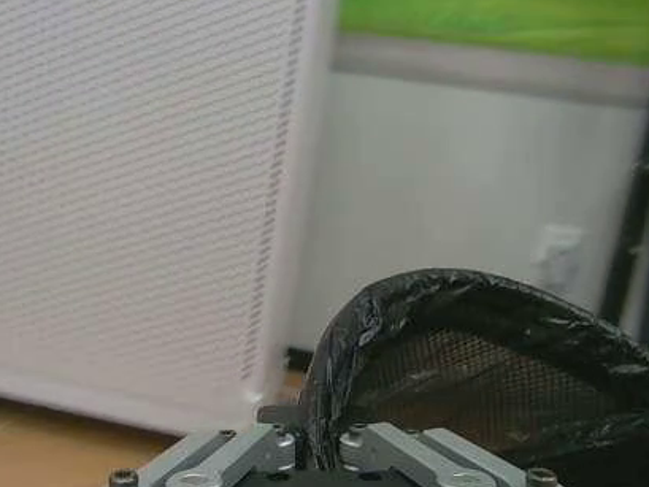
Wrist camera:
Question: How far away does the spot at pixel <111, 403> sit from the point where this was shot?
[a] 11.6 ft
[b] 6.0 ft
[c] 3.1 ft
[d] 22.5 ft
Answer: [c] 3.1 ft

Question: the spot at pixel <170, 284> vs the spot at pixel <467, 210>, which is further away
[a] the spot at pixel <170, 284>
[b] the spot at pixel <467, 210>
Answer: [b] the spot at pixel <467, 210>

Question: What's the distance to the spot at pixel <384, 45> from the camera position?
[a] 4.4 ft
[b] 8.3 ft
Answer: [a] 4.4 ft

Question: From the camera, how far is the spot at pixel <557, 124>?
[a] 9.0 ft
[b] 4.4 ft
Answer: [b] 4.4 ft

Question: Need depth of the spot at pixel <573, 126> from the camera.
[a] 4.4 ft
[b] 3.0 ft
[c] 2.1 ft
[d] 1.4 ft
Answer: [a] 4.4 ft

